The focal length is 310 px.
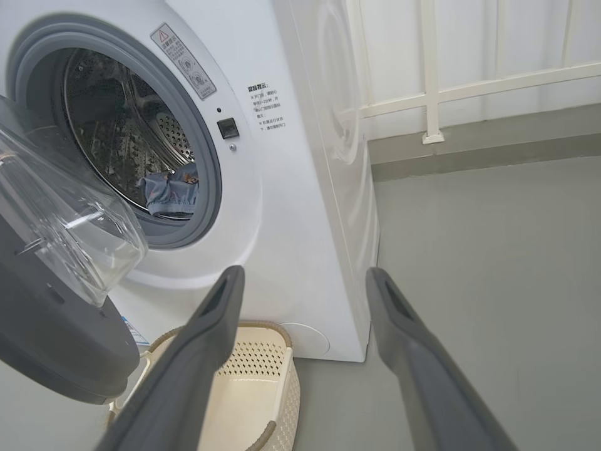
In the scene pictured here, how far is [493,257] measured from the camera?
0.64 meters

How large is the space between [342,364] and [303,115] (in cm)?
41.8

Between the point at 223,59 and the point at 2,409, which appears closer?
the point at 223,59

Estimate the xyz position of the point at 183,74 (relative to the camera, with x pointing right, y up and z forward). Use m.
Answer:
(-0.124, 0.161, 0.320)

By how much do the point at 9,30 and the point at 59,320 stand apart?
1.185 feet

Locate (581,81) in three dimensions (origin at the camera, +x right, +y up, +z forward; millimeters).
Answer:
(893, 456, 929)

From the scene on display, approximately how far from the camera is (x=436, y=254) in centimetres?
69.4

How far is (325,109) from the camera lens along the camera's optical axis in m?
0.37

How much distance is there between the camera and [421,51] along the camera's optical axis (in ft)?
2.99

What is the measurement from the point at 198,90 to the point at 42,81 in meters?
0.24

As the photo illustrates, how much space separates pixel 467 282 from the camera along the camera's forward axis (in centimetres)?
60.1

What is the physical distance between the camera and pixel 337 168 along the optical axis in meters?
0.41

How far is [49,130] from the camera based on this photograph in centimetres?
41.1

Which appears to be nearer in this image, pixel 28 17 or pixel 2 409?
pixel 28 17

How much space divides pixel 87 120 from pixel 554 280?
87.7cm

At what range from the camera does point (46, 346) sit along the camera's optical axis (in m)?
0.20

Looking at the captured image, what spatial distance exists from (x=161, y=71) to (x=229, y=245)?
0.781ft

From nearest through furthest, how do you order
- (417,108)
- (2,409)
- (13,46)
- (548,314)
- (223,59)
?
(223,59) < (13,46) < (548,314) < (2,409) < (417,108)

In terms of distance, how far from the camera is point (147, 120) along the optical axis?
25.47 inches

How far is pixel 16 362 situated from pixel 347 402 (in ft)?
1.39

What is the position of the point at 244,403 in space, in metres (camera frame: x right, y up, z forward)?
(-0.097, -0.313, 0.528)

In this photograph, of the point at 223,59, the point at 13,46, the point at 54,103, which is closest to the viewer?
the point at 223,59

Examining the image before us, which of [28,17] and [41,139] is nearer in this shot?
[28,17]
